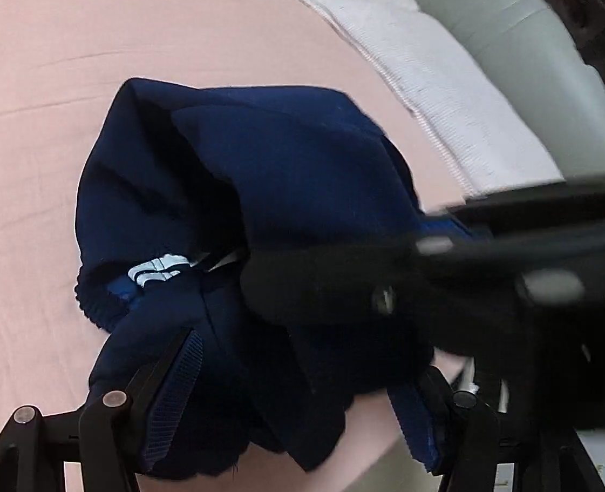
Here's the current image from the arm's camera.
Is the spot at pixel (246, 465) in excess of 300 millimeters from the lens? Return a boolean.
false
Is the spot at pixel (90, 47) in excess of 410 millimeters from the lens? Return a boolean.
false
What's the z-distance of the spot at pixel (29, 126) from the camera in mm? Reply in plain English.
177 millimeters from the camera.
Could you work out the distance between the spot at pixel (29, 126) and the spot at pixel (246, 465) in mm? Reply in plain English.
Straight line: 291 millimeters.
